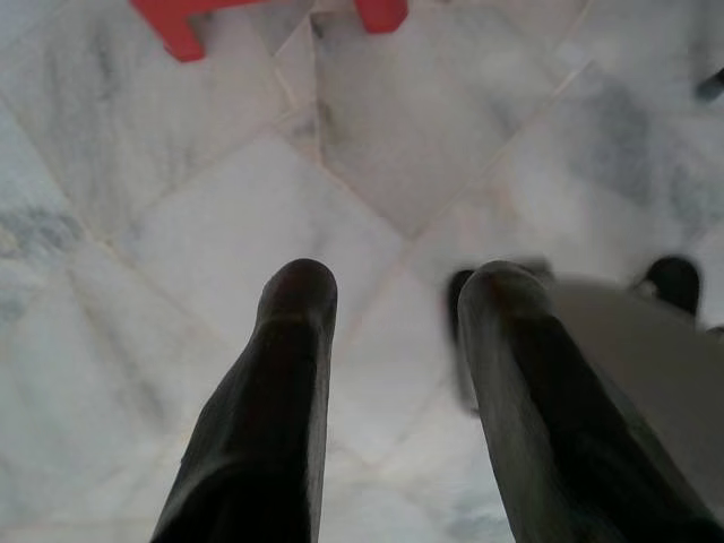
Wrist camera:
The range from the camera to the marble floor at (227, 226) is 65.8 cm.
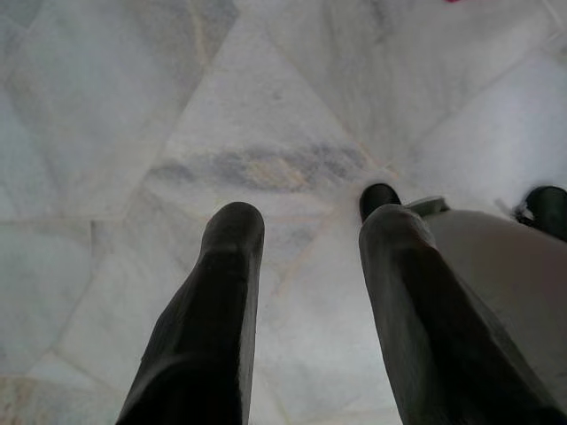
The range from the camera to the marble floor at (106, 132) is 66.7 cm.
